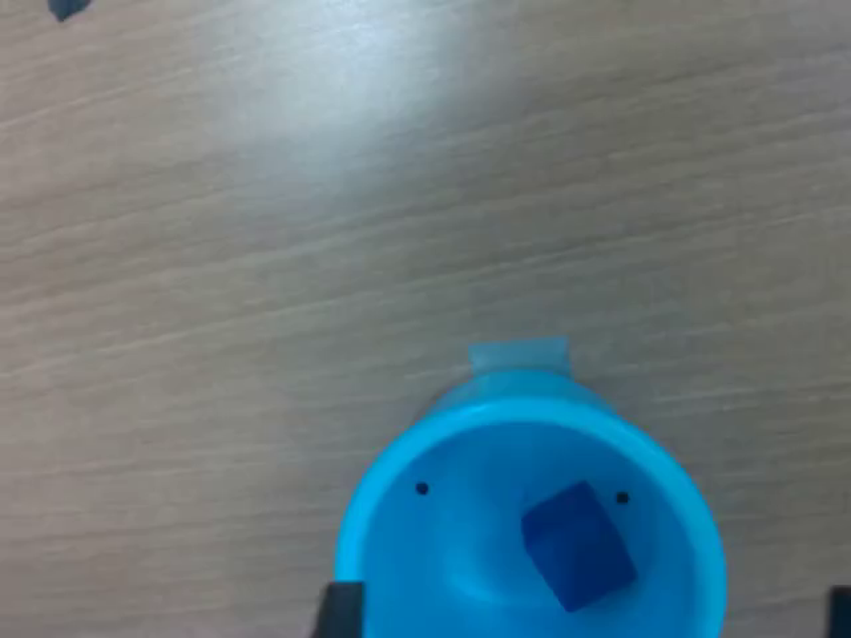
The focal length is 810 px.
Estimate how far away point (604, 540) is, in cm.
24.7
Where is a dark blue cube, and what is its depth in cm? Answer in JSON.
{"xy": [575, 545], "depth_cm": 24.8}
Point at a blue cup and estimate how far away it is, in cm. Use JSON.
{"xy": [400, 505], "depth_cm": 26.9}
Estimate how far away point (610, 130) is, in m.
0.26
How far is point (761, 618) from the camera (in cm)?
28.1
